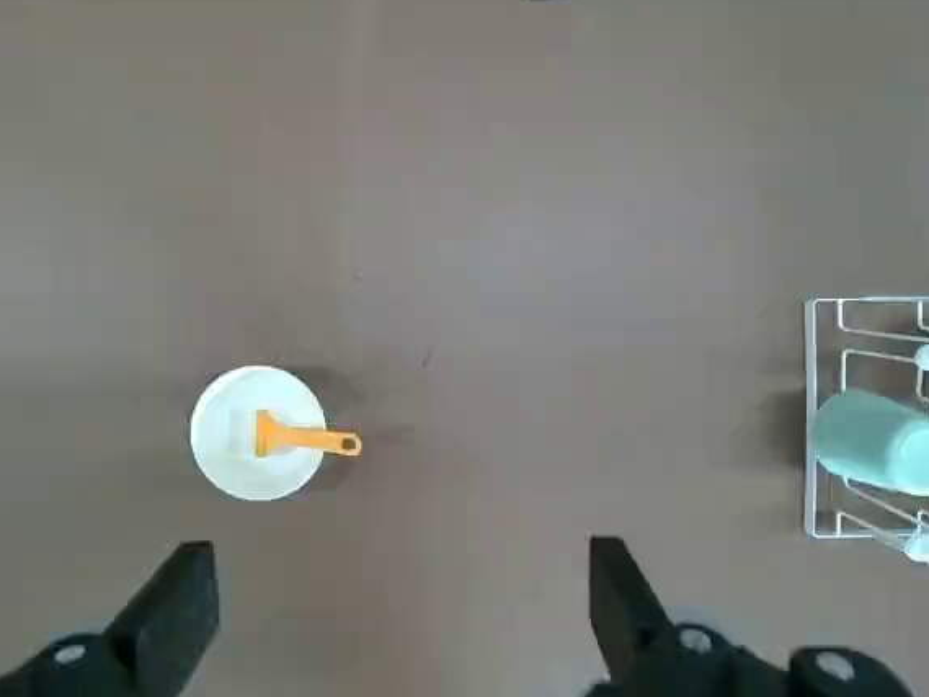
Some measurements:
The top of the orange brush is 6.0 centimetres above the tabletop.
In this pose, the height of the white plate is 4.2 centimetres.
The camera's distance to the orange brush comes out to 57.9 centimetres.
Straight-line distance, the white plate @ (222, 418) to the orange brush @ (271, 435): 4.8 centimetres.
